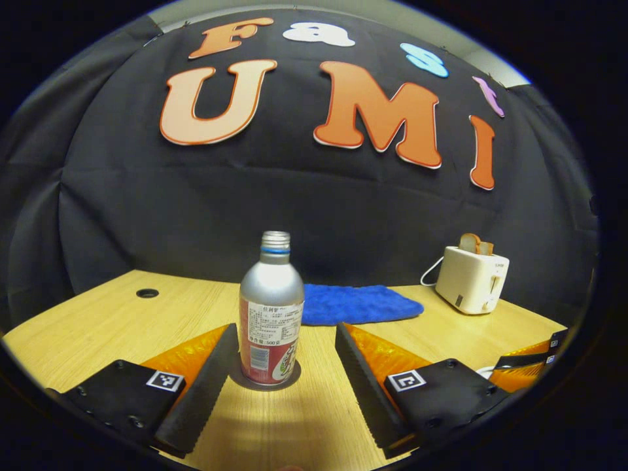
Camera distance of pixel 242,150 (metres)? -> 0.387 metres
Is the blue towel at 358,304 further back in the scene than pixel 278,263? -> Yes
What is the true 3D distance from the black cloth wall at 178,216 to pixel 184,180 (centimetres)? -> 9.1 centimetres
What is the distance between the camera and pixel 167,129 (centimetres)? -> 32.8 centimetres
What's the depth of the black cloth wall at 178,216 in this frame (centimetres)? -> 38.8 centimetres
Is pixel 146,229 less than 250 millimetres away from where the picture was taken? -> No
